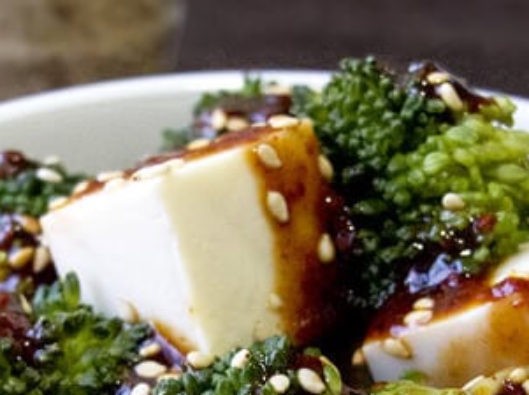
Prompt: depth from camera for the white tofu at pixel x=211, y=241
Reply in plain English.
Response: 251 mm from the camera.

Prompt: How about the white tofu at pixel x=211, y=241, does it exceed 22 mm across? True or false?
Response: true

